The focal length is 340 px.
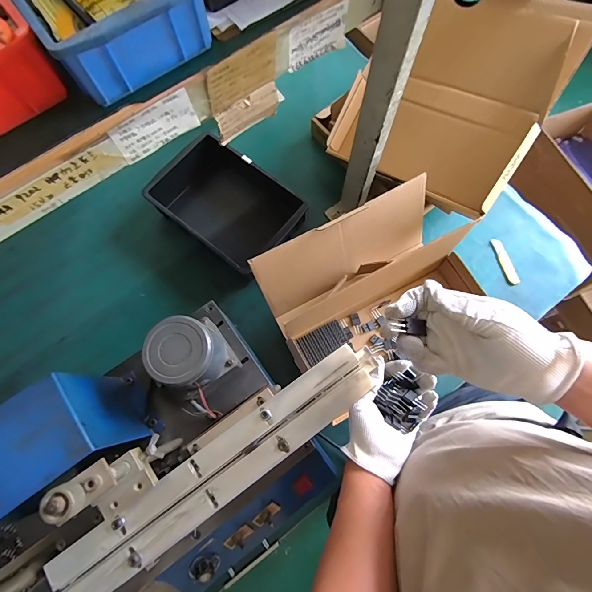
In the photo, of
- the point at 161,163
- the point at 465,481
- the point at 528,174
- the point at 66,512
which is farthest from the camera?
the point at 528,174

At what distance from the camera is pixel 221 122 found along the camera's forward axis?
37.9 centimetres

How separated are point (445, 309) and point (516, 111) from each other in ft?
1.765

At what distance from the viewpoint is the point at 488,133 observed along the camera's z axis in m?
0.614

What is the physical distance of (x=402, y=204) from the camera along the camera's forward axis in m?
0.585

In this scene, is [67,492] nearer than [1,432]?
Yes

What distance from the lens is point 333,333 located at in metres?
0.608

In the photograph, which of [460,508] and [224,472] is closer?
[460,508]

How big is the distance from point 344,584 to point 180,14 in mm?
525

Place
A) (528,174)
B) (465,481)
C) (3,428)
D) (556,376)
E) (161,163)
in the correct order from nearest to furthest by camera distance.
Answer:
(556,376), (465,481), (3,428), (161,163), (528,174)

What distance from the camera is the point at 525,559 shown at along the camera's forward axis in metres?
0.238

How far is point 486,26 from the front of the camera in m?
0.590

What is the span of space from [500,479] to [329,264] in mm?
399

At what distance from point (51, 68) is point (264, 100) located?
20.3 cm

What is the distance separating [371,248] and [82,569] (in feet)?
1.897

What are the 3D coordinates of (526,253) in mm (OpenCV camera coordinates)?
(501, -91, 737)

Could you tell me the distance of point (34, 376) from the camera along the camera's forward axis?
651mm

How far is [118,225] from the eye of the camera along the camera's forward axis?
0.777 meters

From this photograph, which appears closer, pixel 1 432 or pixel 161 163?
pixel 1 432

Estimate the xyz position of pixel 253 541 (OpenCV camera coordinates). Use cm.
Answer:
(-6.5, 38.0, 52.5)

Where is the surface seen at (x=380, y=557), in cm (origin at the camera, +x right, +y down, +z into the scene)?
(8.4, 26.1, 33.9)

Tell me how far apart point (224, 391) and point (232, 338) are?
7.5cm

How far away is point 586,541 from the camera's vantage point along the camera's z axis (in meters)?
0.217
